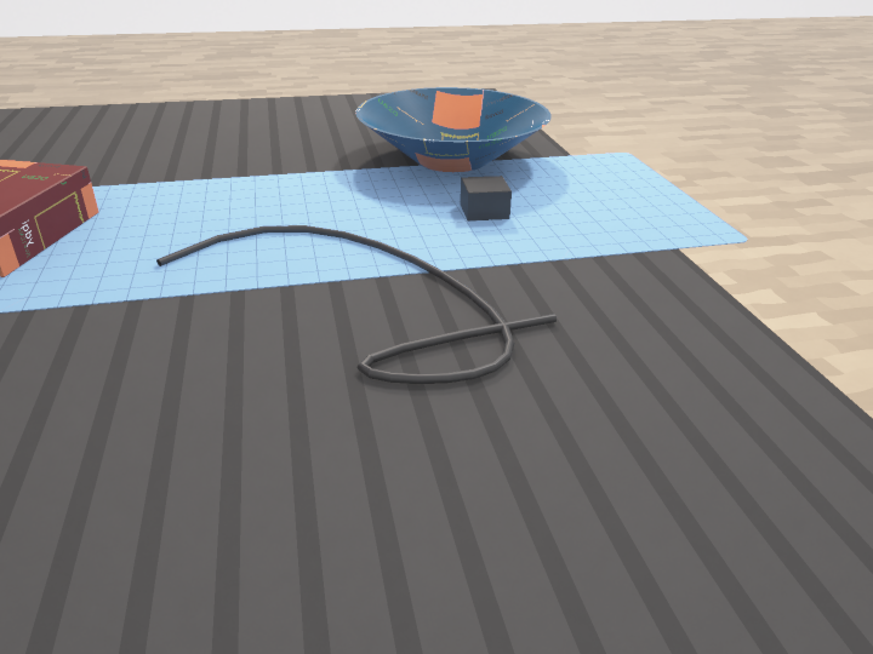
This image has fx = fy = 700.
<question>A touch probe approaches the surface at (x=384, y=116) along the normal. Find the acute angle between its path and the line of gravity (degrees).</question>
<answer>39 degrees.</answer>
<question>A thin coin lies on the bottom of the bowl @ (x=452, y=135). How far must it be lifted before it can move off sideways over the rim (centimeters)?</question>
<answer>4cm.</answer>
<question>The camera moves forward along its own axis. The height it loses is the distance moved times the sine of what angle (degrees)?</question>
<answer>32 degrees.</answer>
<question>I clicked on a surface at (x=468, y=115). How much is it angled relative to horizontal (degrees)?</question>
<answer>39 degrees.</answer>
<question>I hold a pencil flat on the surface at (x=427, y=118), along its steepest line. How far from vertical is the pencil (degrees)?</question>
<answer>51 degrees.</answer>
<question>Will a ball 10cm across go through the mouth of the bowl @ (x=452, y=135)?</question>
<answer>Yes.</answer>
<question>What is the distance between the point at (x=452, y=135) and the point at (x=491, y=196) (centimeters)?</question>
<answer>18cm.</answer>
